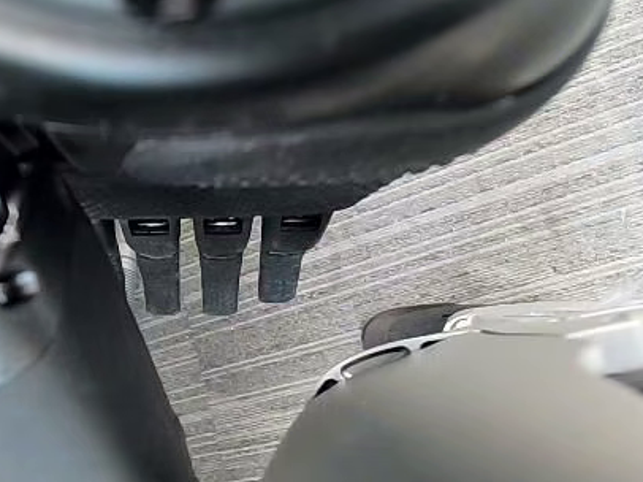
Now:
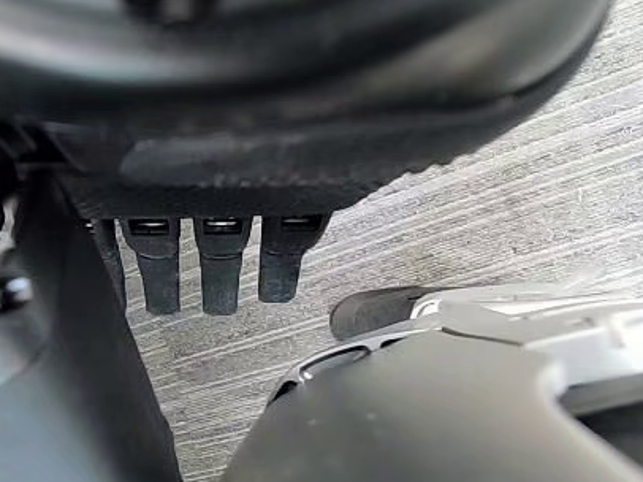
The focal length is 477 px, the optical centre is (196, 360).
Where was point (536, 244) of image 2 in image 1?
[576, 264]
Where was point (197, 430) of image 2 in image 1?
[224, 441]
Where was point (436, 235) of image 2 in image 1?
[472, 253]
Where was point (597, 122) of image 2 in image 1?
[641, 142]
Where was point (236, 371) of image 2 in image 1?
[266, 384]
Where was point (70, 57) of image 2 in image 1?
on the gripper
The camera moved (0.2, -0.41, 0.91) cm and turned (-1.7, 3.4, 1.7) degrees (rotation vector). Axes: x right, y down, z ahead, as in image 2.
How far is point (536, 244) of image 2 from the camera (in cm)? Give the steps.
Same point in image 1: (576, 264)
Lens distortion: small
Corrected for the turn = (576, 264) rotated by (1.7, -3.4, -1.7) degrees = (531, 243)
Disparity in x = 531 - 536 = -5 px, too small to triangulate
Estimated depth ≈ 54.8 cm
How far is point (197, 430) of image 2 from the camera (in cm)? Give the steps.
Same point in image 1: (224, 441)
Lens distortion: small
Corrected for the turn = (224, 441) rotated by (1.7, -3.4, -1.7) degrees = (198, 426)
Disparity in y = 426 - 430 = -4 px, too small to triangulate
Estimated depth ≈ 70.9 cm
